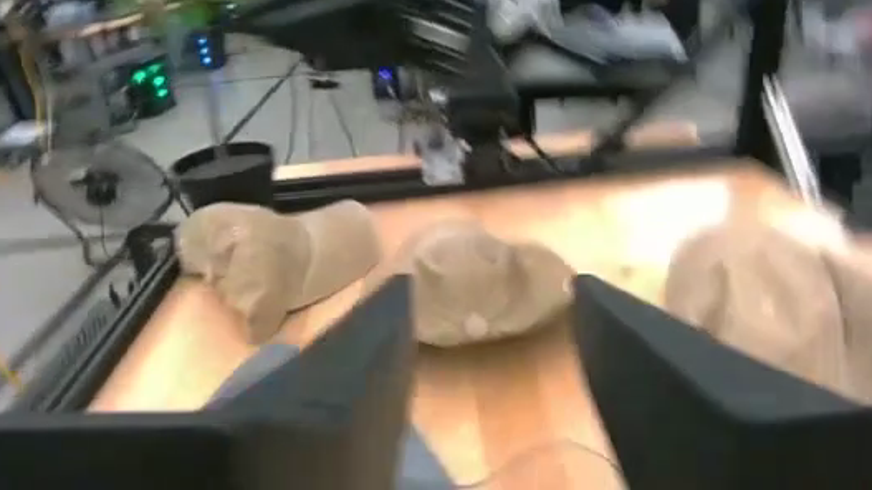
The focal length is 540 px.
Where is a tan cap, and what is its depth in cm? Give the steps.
Pixel: (492, 283)
Opposite edges: (473, 223), (491, 340)
Size in pixels = √((491 - 473)² + (340 - 223)²) = 118 px
True size ≈ 9.3 cm
Distance = focal length · true size / size in pixels = 540 · 9.3 / 118 = 42.6 cm
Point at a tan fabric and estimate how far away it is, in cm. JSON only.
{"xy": [826, 315], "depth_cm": 42.0}
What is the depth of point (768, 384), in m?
0.061
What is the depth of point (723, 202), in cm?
64.8
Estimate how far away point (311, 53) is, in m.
0.304
